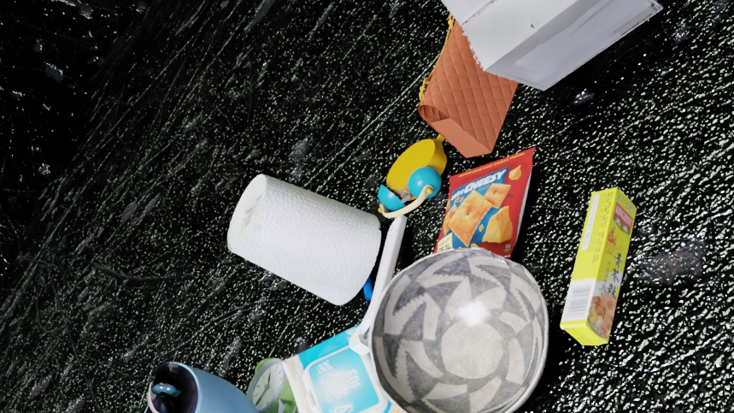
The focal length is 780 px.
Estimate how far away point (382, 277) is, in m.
0.921
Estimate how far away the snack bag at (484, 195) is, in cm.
89.7
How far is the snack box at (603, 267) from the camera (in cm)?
73.2
